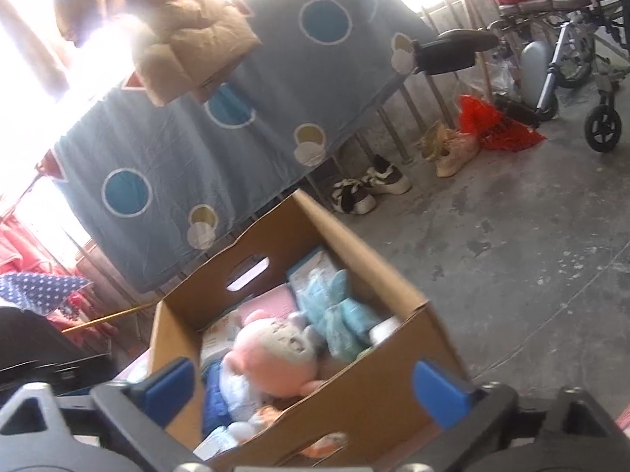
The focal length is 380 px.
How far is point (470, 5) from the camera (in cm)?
135.7
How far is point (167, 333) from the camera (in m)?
0.56
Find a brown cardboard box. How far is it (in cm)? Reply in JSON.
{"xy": [369, 402], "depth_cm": 30.5}
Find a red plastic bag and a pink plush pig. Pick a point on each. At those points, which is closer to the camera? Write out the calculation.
Red plastic bag: pixel (496, 130), depth ≈ 131.7 cm
Pink plush pig: pixel (271, 352), depth ≈ 42.9 cm
Compare the depths: 42.9 < 131.7
Closer: pink plush pig
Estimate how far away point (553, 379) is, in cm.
66.3
